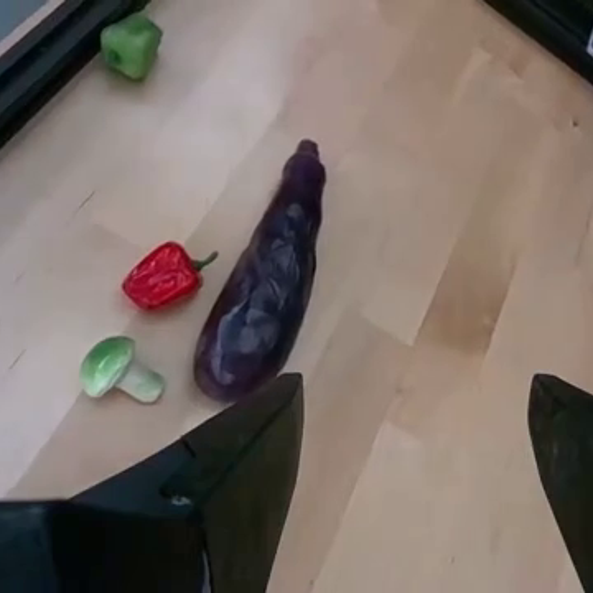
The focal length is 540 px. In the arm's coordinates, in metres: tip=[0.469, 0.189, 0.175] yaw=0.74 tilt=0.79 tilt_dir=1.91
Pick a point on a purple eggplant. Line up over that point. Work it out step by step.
Purple eggplant: pixel (261, 282)
Spot straight below the gripper: (265, 460)
Gap right in the picture ≈ -0.015 m
Gap up in the picture ≈ 0.080 m
Picture right, in the arm's axes = (cos(yaw), sin(yaw)) = (cos(0.74), sin(0.74)) = (0.738, 0.674)
Picture up, in the arm's axes = (-sin(yaw), cos(yaw)) = (-0.674, 0.738)
Move = gap right × picture right + gap up × picture up = -0.015 × (0.738, 0.674) + 0.080 × (-0.674, 0.738) = (-0.065, 0.049) m
Goal = tip + move = (0.469, 0.189) + (-0.065, 0.049) = (0.404, 0.238) m
Length of the move = √((-0.065)² + 0.049²) = 0.081 m
Lined up before moving (within 0.02 m)? 0.081 ≥ 0.02, so no
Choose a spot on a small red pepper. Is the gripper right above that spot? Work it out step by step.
Small red pepper: pixel (165, 275)
Spot straight below the gripper: (265, 460)
Gap right in the picture ≈ -0.059 m
Gap up in the picture ≈ 0.082 m
Picture right, in the arm's axes = (cos(yaw), sin(yaw)) = (cos(0.74), sin(0.74)) = (0.738, 0.674)
Picture up, in the arm's axes = (-sin(yaw), cos(yaw)) = (-0.674, 0.738)
Move = gap right × picture right + gap up × picture up = -0.059 × (0.738, 0.674) + 0.082 × (-0.674, 0.738) = (-0.099, 0.021) m
Goal = tip + move = (0.469, 0.189) + (-0.099, 0.021) = (0.370, 0.210) m
Length of the move = √((-0.099)² + 0.021²) = 0.101 m
Lined up (within 0.02 m)? 0.101 ≥ 0.02, so no
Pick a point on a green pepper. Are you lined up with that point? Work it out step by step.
Green pepper: pixel (132, 43)
Spot straight below the gripper: (265, 460)
Gap right in the picture ≈ -0.092 m
Gap up in the picture ≈ 0.210 m
Picture right, in the arm's axes = (cos(yaw), sin(yaw)) = (cos(0.74), sin(0.74)) = (0.738, 0.674)
Picture up, in the arm's axes = (-sin(yaw), cos(yaw)) = (-0.674, 0.738)
Move = gap right × picture right + gap up × picture up = -0.092 × (0.738, 0.674) + 0.210 × (-0.674, 0.738) = (-0.209, 0.093) m
Goal = tip + move = (0.469, 0.189) + (-0.209, 0.093) = (0.260, 0.282) m
Length of the move = √((-0.209)² + 0.093²) = 0.229 m
Lined up (within 0.02 m)? 0.229 ≥ 0.02, so no
